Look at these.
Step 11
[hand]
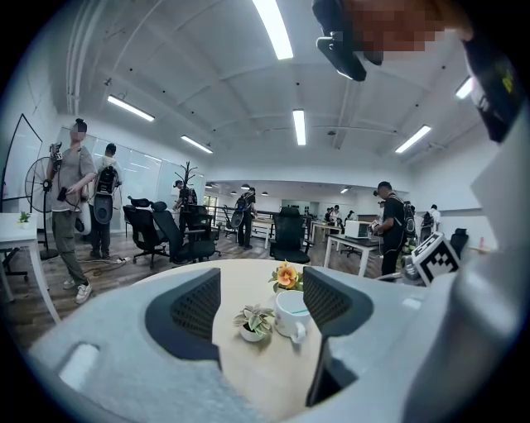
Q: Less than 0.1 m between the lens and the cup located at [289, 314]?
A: No
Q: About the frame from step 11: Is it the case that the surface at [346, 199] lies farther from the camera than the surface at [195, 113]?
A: Yes
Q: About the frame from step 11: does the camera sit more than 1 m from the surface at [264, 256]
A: Yes
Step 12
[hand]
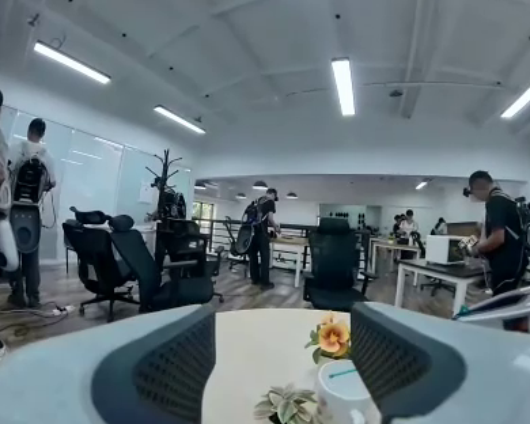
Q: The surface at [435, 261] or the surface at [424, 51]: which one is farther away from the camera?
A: surface at [424, 51]
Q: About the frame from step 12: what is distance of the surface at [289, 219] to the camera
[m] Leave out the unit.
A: 5.86
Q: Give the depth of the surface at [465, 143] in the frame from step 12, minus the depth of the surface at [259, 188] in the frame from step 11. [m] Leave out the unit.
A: -3.03
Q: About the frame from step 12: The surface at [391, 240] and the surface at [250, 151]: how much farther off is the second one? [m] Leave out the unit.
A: 0.85
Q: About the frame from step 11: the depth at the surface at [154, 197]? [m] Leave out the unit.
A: 3.26
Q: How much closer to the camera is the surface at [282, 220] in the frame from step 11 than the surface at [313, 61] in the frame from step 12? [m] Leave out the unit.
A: 0.79
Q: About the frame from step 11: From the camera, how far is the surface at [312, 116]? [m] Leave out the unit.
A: 2.72
